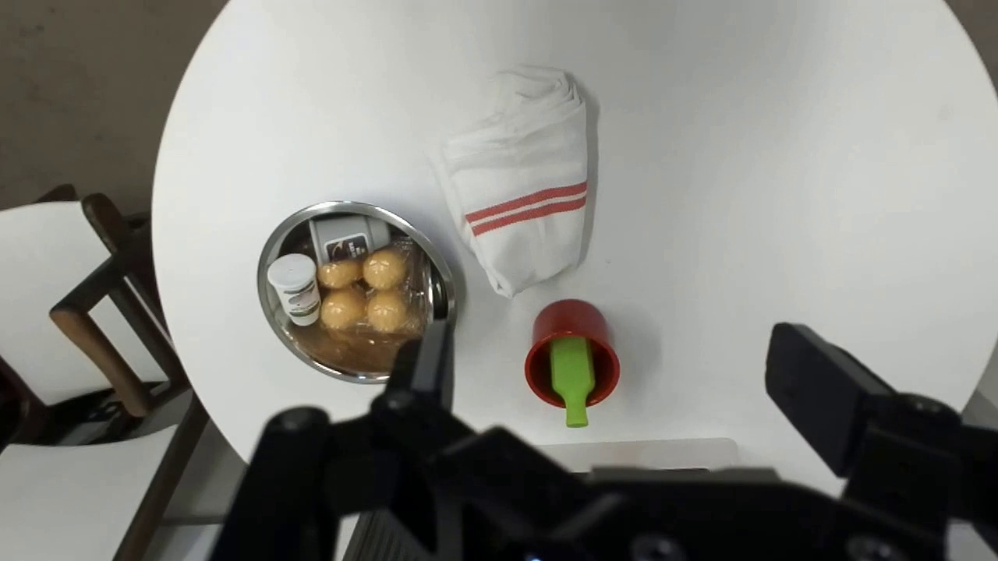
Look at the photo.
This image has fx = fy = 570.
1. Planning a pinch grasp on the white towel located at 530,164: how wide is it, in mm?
142 millimeters
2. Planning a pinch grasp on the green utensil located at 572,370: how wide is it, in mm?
41 millimeters
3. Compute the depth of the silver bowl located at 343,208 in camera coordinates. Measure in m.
0.522 meters
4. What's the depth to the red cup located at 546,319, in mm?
579 millimeters
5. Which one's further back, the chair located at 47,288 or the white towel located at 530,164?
the chair
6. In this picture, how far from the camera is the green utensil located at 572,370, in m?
0.543 meters
